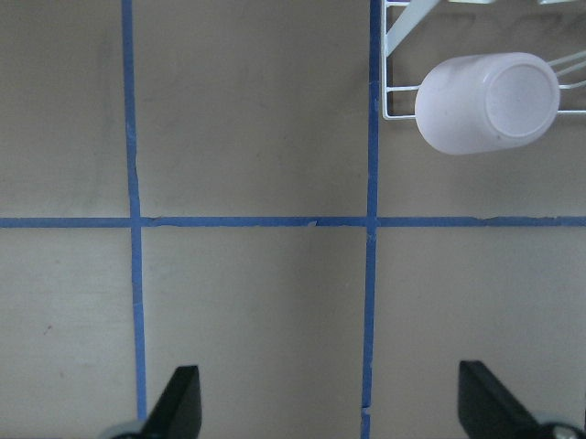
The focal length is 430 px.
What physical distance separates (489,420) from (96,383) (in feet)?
1.434

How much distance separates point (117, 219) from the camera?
1.405 feet

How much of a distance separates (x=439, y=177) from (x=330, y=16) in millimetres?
188

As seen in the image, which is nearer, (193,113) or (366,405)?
(193,113)

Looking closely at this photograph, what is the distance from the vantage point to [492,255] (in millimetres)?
431

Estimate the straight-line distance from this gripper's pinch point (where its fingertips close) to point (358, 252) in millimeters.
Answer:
277

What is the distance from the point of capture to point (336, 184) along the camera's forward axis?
1.389ft

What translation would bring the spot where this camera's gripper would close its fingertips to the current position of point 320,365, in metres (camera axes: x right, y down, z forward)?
(0.015, 0.095, 0.286)

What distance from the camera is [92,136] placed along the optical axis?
16.48 inches

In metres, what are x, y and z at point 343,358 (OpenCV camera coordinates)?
(0.051, 0.145, 0.445)

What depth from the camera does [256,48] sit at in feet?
1.338

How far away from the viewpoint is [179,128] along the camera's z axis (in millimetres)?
417

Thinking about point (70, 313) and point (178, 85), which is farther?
point (70, 313)

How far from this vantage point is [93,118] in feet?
1.366

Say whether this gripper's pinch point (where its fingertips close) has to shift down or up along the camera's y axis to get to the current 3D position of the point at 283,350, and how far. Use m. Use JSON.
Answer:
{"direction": "down", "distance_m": 0.079}

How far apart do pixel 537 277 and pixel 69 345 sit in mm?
488

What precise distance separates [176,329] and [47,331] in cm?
13.5

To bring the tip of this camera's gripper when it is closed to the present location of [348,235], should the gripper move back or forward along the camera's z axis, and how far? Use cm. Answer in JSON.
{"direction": "forward", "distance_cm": 26.9}

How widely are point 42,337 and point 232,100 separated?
1.035 feet

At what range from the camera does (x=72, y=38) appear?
0.407 metres

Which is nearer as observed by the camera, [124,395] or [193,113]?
[193,113]

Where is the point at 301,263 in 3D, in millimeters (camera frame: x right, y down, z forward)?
(7, 45, 433)

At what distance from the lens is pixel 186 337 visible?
44.3cm

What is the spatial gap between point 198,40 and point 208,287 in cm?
24.3

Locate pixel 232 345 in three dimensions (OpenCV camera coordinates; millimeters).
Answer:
(-65, 131, 444)
